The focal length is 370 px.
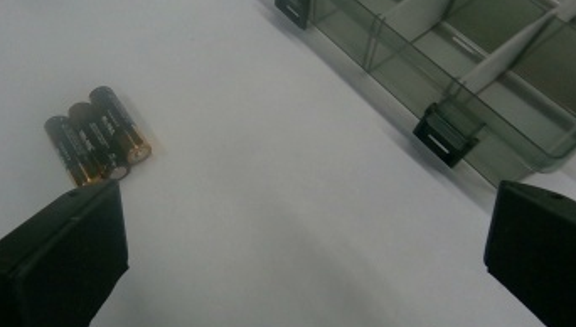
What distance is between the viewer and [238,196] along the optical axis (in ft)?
0.612

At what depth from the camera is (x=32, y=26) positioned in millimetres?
236

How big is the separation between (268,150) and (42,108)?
5.41 inches

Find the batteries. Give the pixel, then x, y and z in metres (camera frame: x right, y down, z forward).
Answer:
[96, 145], at (-0.099, -0.009, 0.184)

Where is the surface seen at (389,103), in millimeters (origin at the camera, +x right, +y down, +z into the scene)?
(56, -33, 208)

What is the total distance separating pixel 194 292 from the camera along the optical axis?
167 millimetres

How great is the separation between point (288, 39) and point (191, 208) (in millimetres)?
120

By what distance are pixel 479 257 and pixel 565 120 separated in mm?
91

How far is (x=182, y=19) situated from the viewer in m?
0.237

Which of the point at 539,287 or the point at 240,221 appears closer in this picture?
the point at 539,287

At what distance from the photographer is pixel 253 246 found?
6.91 inches

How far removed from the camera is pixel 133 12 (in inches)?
9.45

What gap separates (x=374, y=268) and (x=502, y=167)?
0.073 metres

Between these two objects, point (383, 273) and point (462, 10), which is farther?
point (462, 10)

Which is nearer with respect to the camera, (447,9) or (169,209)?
(169,209)

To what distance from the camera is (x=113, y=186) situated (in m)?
0.084

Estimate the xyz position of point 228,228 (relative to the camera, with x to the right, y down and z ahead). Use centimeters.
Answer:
(-3.0, 3.2, 17.9)

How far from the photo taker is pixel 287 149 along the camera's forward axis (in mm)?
197
